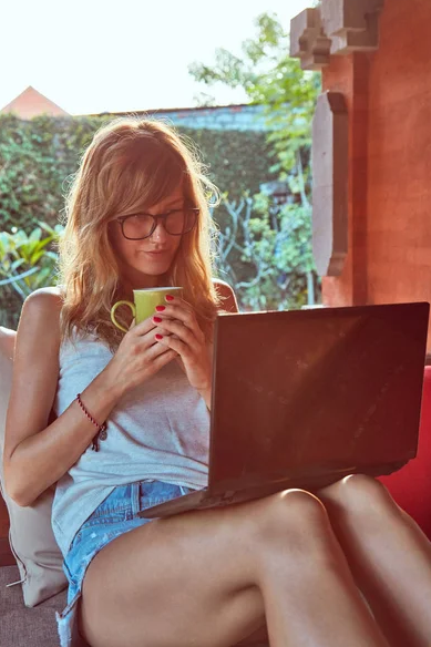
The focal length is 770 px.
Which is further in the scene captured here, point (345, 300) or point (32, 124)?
point (32, 124)

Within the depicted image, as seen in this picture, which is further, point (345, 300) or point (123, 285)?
point (345, 300)

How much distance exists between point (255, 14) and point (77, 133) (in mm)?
1768

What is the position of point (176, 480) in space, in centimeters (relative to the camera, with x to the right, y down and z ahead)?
(-7, 30, 148)

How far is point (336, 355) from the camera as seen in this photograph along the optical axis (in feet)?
3.99

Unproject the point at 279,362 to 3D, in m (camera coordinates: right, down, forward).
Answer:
(0.10, 0.06, 1.16)

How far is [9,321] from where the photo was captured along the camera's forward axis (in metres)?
5.95

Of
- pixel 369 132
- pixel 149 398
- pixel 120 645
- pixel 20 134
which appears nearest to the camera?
pixel 120 645

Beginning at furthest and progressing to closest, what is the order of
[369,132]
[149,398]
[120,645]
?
[369,132]
[149,398]
[120,645]

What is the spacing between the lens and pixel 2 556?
178 cm

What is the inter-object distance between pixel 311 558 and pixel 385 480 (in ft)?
2.36

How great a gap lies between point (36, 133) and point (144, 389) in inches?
184

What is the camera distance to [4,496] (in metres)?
1.66

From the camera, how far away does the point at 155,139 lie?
1654mm

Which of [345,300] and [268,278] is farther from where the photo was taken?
[268,278]

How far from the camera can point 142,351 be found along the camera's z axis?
136 centimetres

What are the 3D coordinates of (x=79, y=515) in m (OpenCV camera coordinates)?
(-0.26, 0.36, 1.46)

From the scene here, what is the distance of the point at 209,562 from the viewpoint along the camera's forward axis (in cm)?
120

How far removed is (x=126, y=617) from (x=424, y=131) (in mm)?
2472

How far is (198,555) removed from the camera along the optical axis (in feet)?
3.96

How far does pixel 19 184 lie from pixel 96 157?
4432 millimetres

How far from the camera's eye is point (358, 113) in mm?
3703

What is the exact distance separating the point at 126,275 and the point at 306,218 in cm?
494
